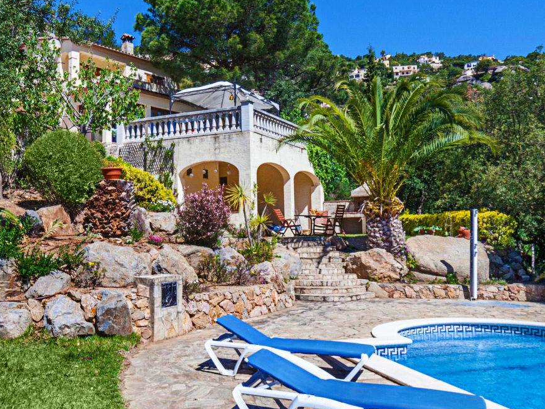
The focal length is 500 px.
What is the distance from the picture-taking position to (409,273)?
15800mm

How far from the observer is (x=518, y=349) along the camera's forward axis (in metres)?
10.3

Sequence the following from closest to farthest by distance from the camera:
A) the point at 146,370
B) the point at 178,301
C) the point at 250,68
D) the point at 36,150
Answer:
the point at 146,370 → the point at 178,301 → the point at 36,150 → the point at 250,68

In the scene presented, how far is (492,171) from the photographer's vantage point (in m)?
18.0

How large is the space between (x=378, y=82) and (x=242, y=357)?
37.5ft

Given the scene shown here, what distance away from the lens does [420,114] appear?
53.3ft

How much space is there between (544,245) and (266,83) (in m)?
19.4

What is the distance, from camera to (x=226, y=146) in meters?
18.5

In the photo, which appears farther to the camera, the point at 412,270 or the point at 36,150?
the point at 412,270

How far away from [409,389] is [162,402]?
2.87 meters

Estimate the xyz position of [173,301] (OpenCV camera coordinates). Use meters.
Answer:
(-1.97, 1.84, 9.49)

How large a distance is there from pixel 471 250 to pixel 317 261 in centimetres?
417

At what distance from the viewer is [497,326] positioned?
455 inches

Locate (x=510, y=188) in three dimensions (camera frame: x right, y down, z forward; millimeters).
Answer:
(7098, -549, 16460)

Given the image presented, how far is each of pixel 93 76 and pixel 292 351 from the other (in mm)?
14630

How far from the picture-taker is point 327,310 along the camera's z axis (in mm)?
12264

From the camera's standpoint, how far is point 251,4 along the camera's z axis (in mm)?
28062

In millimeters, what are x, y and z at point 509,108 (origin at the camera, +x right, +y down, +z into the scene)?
(9473, -4014, 21975)

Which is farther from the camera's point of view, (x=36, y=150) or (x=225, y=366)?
(x=36, y=150)

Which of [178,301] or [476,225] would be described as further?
[476,225]

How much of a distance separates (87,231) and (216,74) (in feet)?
65.6

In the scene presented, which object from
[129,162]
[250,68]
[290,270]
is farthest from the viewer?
[250,68]

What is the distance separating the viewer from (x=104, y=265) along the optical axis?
933 cm
